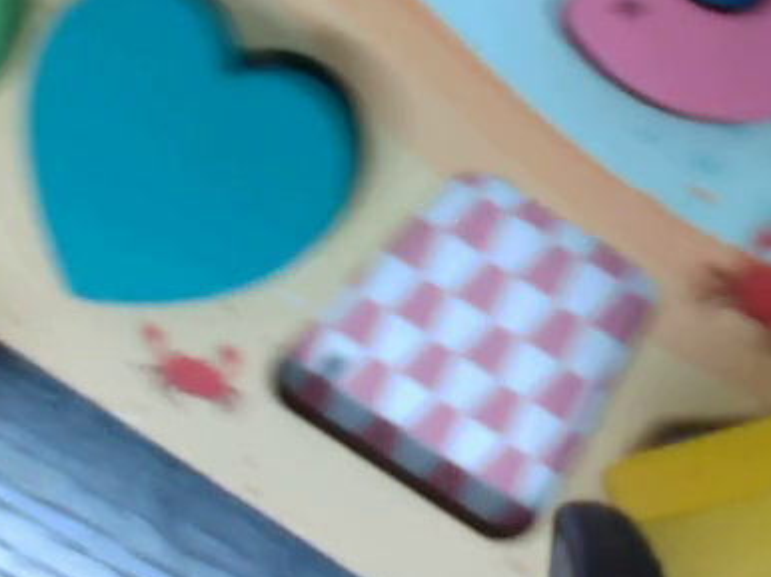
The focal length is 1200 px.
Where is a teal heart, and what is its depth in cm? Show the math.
Pixel: (196, 162)
Endpoints: (35, 156), (349, 109)
Span in pixels = √((349 − 35)² + (156 − 109)²) = 317 px
Actual span ≈ 2.7 cm
Depth = focal length × actual span / span in pixels = 1200 × 2.7 / 317 = 10.2 cm
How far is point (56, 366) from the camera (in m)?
0.111
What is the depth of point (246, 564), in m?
0.116
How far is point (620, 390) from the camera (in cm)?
10.1
